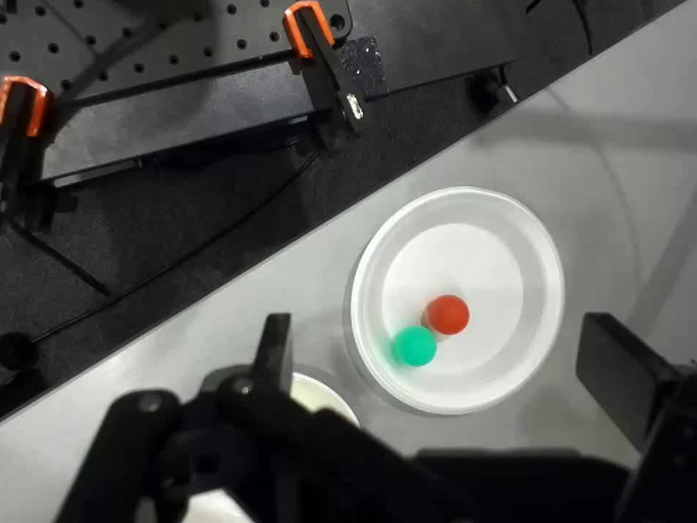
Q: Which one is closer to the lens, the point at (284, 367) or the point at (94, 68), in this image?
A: point at (284, 367)
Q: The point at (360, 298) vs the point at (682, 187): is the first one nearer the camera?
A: yep
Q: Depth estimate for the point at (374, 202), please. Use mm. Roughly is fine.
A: 521
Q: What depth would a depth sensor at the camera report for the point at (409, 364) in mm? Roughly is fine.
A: 505
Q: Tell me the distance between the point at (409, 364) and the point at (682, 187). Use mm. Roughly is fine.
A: 372
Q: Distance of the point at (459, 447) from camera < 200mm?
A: nope
